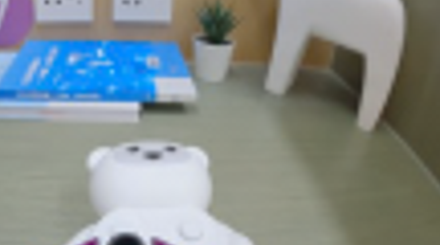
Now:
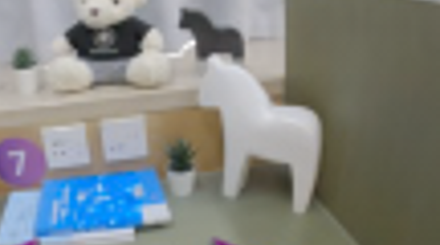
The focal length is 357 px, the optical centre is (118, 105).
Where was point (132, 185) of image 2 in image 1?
[144, 55]
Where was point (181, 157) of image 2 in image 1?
[217, 23]
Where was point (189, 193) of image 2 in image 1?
[220, 80]
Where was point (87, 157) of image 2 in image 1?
[89, 12]
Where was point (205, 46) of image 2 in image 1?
out of view
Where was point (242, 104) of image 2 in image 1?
out of view
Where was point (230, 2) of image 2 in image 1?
out of view
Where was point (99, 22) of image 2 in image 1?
out of view
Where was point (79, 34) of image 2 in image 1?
out of view
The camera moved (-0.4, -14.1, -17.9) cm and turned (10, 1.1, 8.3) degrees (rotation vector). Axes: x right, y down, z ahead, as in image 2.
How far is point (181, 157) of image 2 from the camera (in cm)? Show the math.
In image 1: (217, 23)
Lens distortion: small
Without the rotation = (217, 23) rotated by (-10, -1.1, -8.3) degrees = (199, 74)
Shift in y = 74 - 157 = -83 px
Pixels from centre = 74 - 105 = -31 px
Depth = (focal length * move down - pixels from centre * move ahead) / shift = (357 * (-14.1) - (-31) * (-17.9)) / (-83) = (-5033.7 - 554.9) / (-83) = -5588.6 / (-83) = 67.3 cm
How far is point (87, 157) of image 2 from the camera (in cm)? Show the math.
In image 1: (89, 12)
Lens distortion: small
Without the rotation = (89, 12) rotated by (-10, -1.1, -8.3) degrees = (75, 81)
Shift in y = 81 - 157 = -76 px
Pixels from centre = 81 - 105 = -24 px
Depth = (focal length * move down - pixels from centre * move ahead) / shift = (357 * (-14.1) - (-24) * (-17.9)) / (-76) = (-5033.7 - 429.6) / (-76) = -5463.3 / (-76) = 71.9 cm
